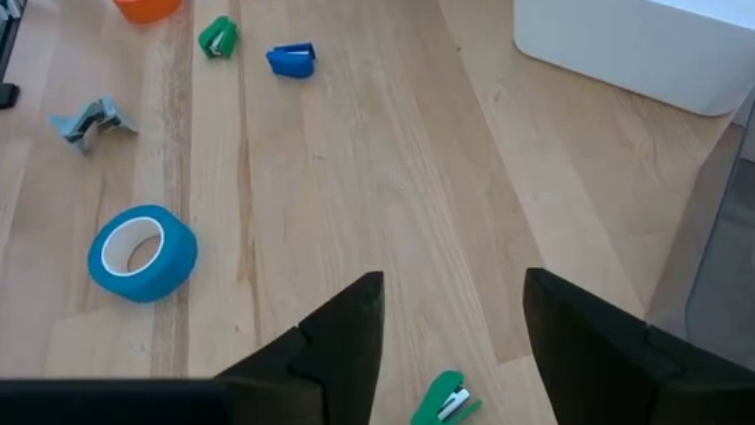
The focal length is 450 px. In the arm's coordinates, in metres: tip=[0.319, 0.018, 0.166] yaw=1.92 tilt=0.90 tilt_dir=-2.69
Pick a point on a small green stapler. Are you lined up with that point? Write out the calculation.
Small green stapler: at (441, 403)
Where the gripper would land if lowered vertically: (466, 389)
Gap right in the picture: about -0.014 m
Gap up in the picture: about -0.008 m
Picture right, in the arm's axes = (cos(yaw), sin(yaw)) = (cos(1.92), sin(1.92)) = (-0.342, 0.940)
Picture up, in the arm's axes = (-sin(yaw), cos(yaw)) = (-0.940, -0.342)
Move = gap right * picture right + gap up * picture up = -0.014 * (-0.342, 0.940) + (-0.008) * (-0.940, -0.342) = (0.012, -0.010) m
Target = tip + move = (0.319, 0.018) + (0.012, -0.010) = (0.331, 0.008) m
Distance to move = sqrt(0.012^2 + (-0.010)^2) = 0.016 m
Lined up (within 0.02 m)? 0.016 < 0.02, so yes
